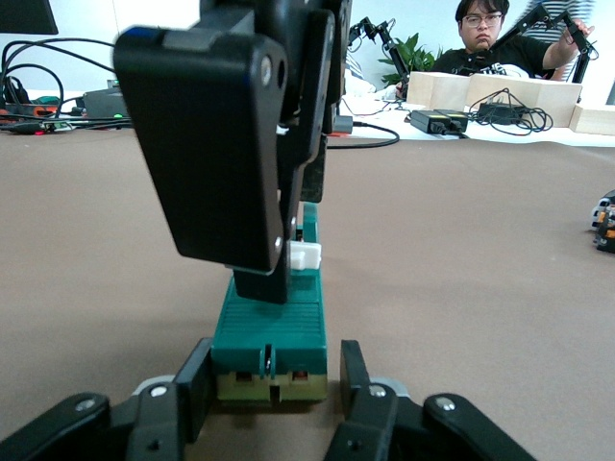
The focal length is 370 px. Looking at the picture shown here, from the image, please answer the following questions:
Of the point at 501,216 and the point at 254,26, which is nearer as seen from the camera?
the point at 254,26

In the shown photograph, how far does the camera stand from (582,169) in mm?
481

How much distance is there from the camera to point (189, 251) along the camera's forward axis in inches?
4.62

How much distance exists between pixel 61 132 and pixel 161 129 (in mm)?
643

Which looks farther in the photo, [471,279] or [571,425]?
[471,279]

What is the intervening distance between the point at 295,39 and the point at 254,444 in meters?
0.13

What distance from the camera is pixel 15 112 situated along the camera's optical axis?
25.53 inches

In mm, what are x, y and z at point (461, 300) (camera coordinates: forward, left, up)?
(216, -88, -38)

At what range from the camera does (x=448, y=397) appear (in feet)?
0.35

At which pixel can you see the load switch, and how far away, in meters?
[271,331], 0.144 meters

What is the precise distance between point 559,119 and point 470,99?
0.23 m

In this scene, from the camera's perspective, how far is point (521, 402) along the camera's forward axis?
0.497ft

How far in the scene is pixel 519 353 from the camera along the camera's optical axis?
6.97 inches

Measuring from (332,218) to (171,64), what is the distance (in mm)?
245

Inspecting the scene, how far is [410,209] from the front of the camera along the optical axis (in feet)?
1.12

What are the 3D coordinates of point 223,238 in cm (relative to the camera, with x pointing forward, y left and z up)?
(11.1, 2.6, -0.1)

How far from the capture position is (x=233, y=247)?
0.370ft

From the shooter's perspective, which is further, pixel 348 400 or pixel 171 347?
pixel 171 347
